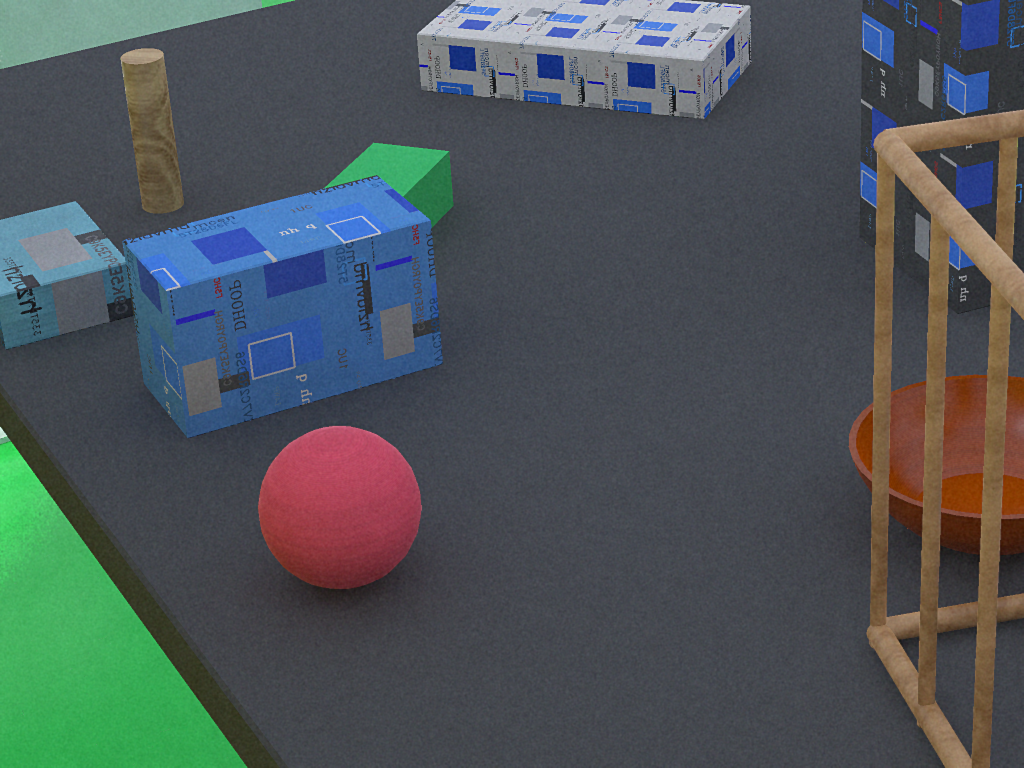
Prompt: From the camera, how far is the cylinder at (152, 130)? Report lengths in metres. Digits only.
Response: 1.31

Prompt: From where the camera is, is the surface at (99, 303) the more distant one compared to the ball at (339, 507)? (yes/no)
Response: Yes.

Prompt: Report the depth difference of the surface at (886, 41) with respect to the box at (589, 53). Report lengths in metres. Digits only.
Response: -0.23

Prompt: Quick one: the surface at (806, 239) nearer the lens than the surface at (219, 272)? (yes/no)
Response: No.

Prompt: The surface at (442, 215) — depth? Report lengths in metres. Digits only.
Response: 1.31

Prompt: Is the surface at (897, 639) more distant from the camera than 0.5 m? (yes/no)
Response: Yes.

